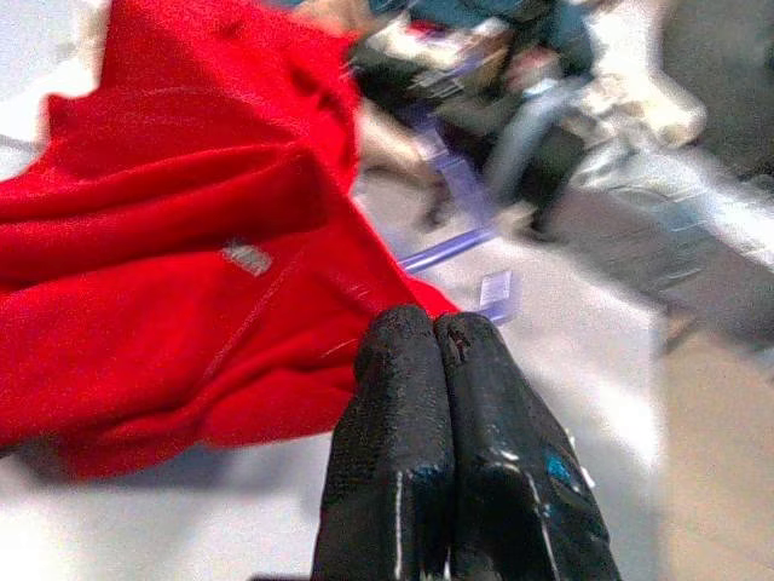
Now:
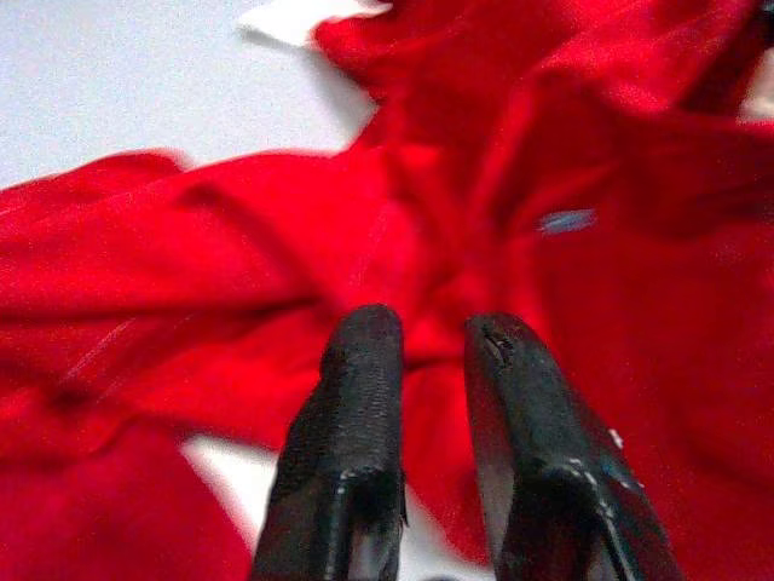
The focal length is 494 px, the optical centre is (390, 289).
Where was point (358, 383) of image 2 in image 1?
on the gripper
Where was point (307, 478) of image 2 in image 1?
on the gripper
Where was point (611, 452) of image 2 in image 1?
on the gripper
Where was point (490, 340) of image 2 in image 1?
on the gripper
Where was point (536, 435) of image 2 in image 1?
on the gripper
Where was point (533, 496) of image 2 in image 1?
on the gripper
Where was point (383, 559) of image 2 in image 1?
on the gripper
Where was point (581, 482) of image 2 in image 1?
on the gripper
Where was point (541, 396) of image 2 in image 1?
on the gripper
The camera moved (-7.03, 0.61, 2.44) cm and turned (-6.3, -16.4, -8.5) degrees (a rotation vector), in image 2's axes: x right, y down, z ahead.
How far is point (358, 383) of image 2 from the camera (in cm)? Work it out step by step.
In image 1: it moves with the camera, so can't triangulate
Depth by eye ≈ 6.7 cm
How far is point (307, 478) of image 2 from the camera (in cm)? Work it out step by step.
In image 1: it moves with the camera, so can't triangulate
Depth by eye ≈ 5.8 cm
